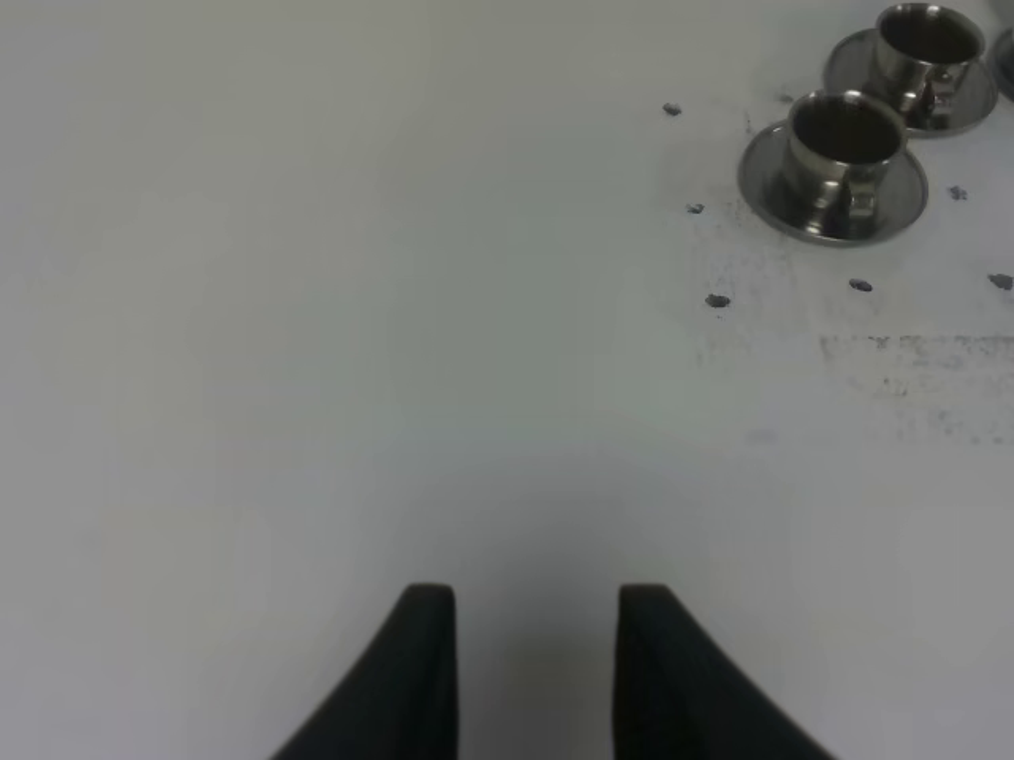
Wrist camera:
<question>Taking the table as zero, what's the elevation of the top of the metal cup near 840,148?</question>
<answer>4.1 centimeters</answer>
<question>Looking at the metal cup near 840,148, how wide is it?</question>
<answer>5.0 centimeters</answer>
